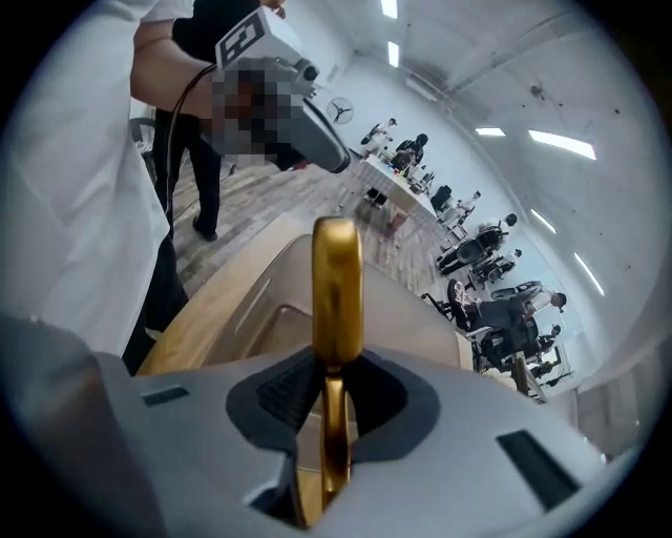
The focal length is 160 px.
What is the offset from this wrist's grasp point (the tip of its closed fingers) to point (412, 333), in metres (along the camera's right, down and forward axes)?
(0.181, 0.099, 0.217)

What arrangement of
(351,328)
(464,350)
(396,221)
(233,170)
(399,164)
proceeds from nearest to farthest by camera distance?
1. (351,328)
2. (464,350)
3. (233,170)
4. (399,164)
5. (396,221)

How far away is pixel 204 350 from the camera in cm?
25.0

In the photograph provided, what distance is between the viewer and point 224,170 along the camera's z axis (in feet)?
5.052

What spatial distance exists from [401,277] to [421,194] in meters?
1.372

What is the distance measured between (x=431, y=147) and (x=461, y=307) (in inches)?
178.01

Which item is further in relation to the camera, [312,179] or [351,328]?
[312,179]

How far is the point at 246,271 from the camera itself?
1.254 feet

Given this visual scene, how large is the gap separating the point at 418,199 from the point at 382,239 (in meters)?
0.758

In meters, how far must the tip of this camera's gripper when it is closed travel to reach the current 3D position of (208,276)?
1.246

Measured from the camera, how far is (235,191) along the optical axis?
1.464 m

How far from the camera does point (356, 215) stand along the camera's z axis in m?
2.316

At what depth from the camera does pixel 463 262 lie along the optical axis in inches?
90.63

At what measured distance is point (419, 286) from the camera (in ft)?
6.863

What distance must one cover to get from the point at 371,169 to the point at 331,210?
735mm

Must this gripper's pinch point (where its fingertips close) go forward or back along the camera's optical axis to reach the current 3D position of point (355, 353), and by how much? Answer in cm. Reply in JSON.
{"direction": "back", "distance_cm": 1.9}

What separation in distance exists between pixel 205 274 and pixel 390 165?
2.653 metres

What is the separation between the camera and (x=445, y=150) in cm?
334.7

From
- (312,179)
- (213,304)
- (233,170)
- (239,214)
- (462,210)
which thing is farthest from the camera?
(462,210)

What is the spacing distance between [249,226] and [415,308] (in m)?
1.496

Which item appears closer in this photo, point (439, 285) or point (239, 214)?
point (239, 214)

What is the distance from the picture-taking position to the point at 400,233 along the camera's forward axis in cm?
268.4

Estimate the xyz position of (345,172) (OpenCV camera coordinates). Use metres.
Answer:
(0.228, -2.059, 3.160)

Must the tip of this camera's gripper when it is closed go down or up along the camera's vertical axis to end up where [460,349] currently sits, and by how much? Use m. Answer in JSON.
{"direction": "down", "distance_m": 0.366}

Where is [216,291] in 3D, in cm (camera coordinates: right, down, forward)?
(-28.0, 5.8, 32.0)

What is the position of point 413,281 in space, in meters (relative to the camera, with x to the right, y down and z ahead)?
(1.090, 0.199, 2.086)

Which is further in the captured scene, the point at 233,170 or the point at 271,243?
the point at 233,170
